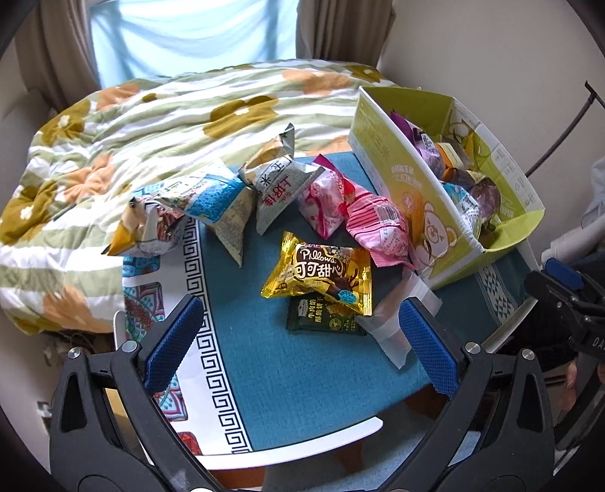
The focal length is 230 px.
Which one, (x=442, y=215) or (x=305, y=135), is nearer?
(x=442, y=215)

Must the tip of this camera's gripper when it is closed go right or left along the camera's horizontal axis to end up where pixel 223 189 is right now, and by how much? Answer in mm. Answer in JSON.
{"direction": "left", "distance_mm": 84}

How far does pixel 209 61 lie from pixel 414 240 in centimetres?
144.4

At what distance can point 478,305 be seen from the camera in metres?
0.267

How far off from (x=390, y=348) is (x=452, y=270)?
112 millimetres

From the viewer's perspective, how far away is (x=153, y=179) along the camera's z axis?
558mm

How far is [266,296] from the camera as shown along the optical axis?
241mm

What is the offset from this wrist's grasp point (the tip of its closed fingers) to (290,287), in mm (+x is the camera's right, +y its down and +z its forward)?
(-11, 22, 104)

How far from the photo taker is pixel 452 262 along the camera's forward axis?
21.3 centimetres

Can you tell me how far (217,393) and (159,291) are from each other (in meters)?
0.145

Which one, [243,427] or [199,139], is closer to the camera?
[243,427]

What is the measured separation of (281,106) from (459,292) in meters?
0.768

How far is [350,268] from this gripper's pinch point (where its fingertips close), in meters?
0.130

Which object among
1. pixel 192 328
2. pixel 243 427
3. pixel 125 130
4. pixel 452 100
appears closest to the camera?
pixel 192 328

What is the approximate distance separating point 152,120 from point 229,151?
40.1cm

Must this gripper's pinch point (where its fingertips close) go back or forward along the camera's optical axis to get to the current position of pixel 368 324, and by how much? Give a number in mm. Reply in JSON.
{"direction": "forward", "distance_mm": 110}

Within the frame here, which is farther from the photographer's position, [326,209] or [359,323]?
[326,209]

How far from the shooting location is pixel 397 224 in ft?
0.780

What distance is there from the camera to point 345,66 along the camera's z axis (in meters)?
1.043

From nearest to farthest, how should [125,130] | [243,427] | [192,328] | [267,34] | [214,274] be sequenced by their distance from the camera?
[192,328]
[243,427]
[214,274]
[125,130]
[267,34]

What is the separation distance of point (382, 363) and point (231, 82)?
3.427ft

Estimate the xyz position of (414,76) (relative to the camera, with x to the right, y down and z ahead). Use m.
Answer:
(0.619, -0.855, 0.964)

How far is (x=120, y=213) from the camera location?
504mm

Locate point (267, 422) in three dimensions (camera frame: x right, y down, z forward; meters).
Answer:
(-0.037, 0.206, 0.187)

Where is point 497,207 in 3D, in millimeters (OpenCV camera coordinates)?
(307, -38, 270)

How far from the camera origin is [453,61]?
680mm

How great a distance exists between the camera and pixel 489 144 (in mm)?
314
